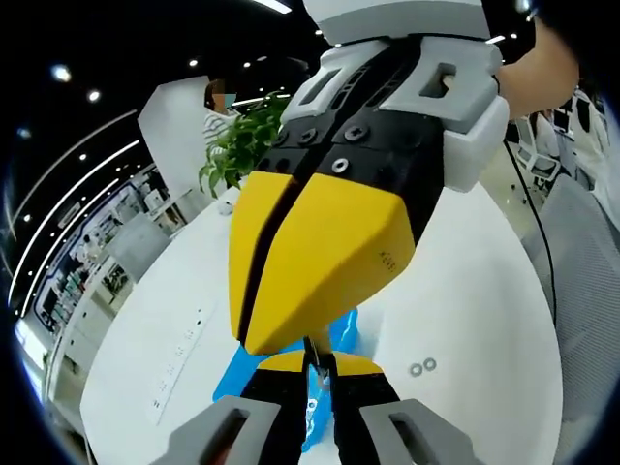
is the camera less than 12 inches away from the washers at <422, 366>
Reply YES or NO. YES
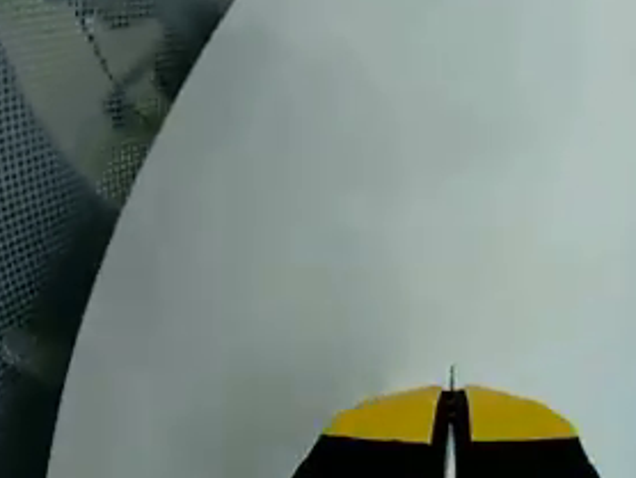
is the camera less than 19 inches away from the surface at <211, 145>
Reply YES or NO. YES
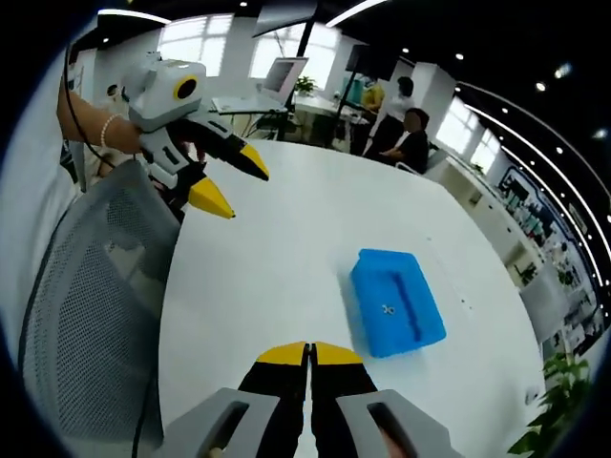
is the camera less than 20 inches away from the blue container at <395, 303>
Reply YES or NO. YES
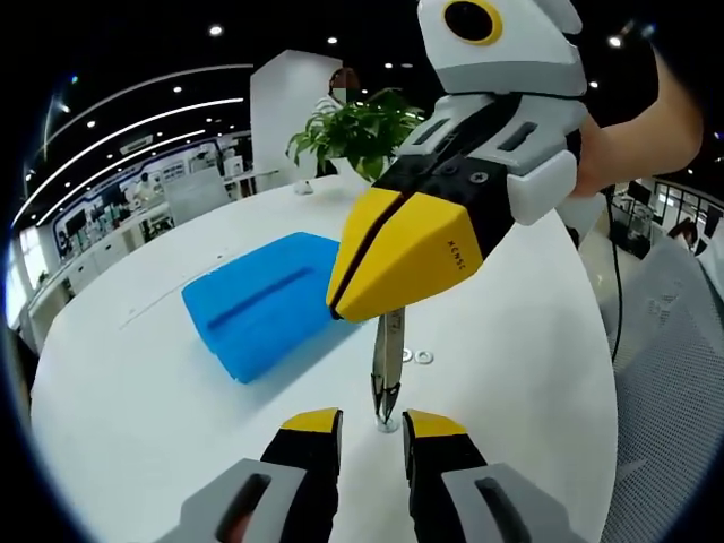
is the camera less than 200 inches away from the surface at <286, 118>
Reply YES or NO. YES
